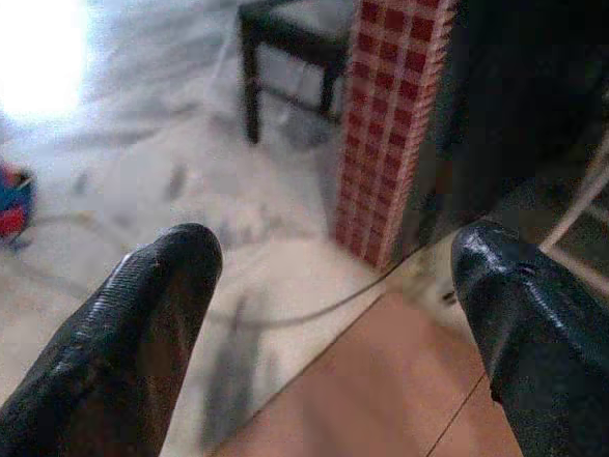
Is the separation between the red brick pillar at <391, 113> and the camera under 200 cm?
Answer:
yes
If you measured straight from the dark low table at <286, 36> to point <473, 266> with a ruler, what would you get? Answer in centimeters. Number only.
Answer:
97.2
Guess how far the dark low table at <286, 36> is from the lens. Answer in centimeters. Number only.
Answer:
95.2
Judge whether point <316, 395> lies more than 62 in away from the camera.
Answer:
no
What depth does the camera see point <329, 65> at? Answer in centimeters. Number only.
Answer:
91.1
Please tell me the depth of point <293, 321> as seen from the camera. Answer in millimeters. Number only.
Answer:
889
